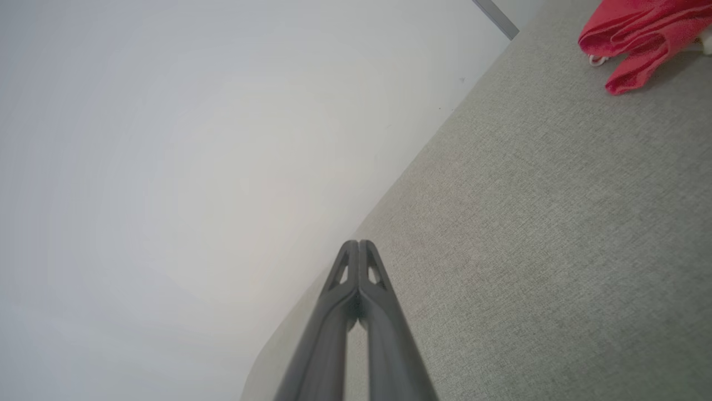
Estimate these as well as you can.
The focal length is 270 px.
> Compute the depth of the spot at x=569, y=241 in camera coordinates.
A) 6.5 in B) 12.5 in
A
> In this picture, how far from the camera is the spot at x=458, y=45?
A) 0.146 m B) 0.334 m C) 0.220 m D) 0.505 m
D
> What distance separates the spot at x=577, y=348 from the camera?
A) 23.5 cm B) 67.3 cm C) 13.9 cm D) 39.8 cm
C
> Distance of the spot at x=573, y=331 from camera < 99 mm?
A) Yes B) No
B
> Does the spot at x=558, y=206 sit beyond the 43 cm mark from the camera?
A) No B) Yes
A
